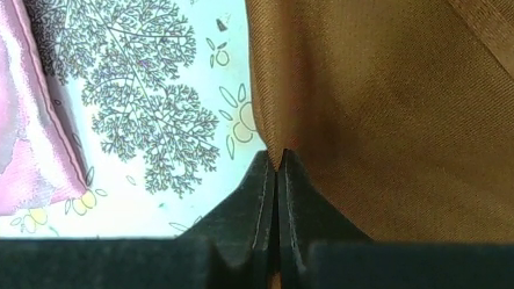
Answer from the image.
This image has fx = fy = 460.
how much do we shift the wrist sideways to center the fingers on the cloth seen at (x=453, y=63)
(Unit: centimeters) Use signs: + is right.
5.5
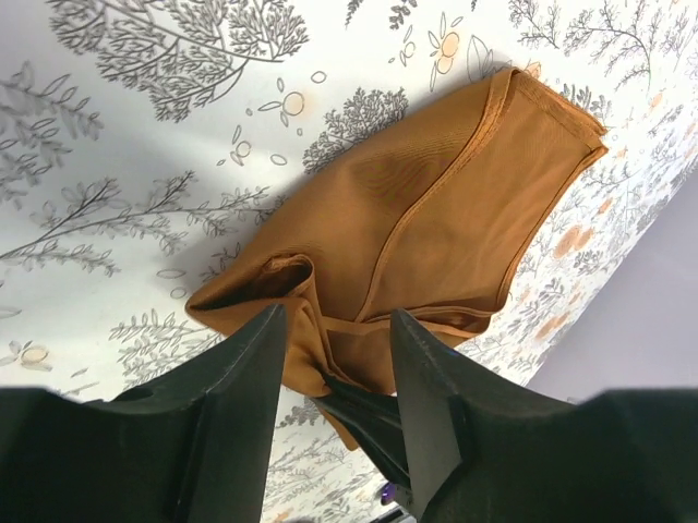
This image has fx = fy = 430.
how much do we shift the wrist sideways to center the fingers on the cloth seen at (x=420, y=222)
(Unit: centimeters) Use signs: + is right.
4.7
